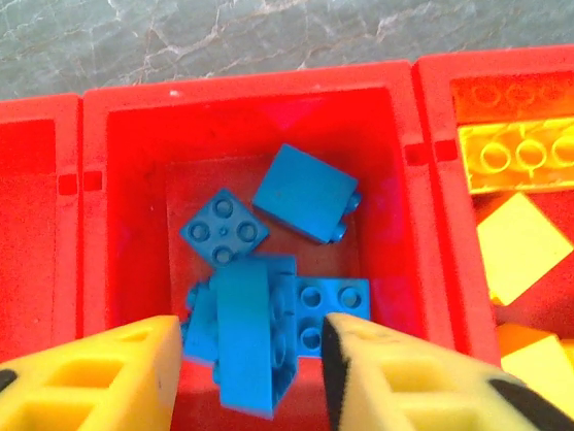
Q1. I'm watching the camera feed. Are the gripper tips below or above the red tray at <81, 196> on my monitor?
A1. Below

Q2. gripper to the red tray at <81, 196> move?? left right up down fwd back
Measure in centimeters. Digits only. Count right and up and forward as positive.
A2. (-5.7, +0.7, +5.6)

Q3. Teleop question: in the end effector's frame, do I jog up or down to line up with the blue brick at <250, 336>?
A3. down

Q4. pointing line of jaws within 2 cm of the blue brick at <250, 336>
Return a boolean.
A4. False

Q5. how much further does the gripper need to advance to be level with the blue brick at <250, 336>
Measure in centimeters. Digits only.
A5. 3.1

